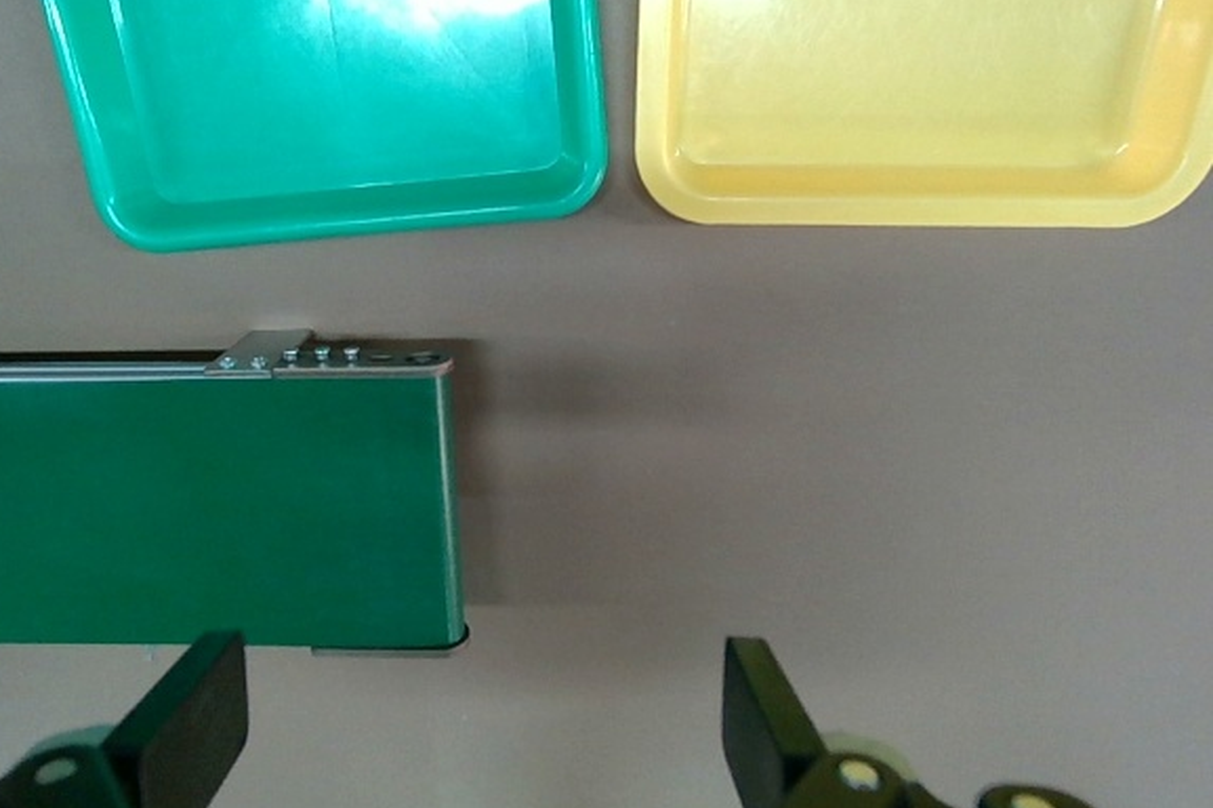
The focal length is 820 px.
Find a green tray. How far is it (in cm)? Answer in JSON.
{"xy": [333, 43], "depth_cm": 39.2}
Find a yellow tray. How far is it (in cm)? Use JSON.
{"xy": [892, 36], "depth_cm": 38.1}
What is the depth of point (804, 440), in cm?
45.2
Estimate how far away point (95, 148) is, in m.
0.391
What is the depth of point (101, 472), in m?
0.396
